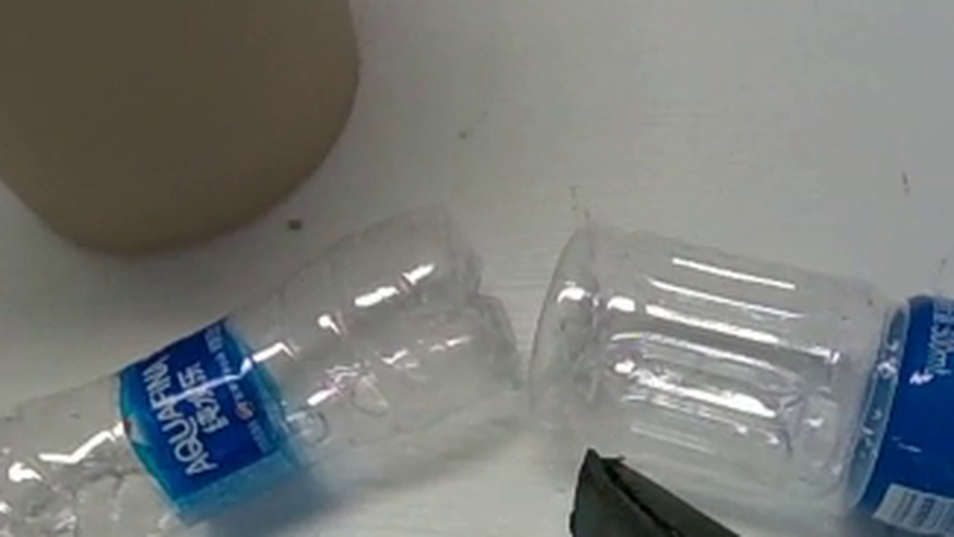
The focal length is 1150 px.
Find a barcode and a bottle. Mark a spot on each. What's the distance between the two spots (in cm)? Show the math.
Barcode: at (920, 514), depth ~ 30.3 cm
Bottle: at (752, 382), depth ~ 32.6 cm
Difference in the image plane ~ 5.0 cm
Depth difference = 32.6 - 30.3 = 2.3 cm
Straight-line distance = sqrt(difference in the image plane**2 + depth difference**2) = sqrt(5.0**2 + 2.3**2) = 5.5 cm
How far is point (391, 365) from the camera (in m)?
0.357
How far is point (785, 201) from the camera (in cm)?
39.5
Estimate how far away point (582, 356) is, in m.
0.340
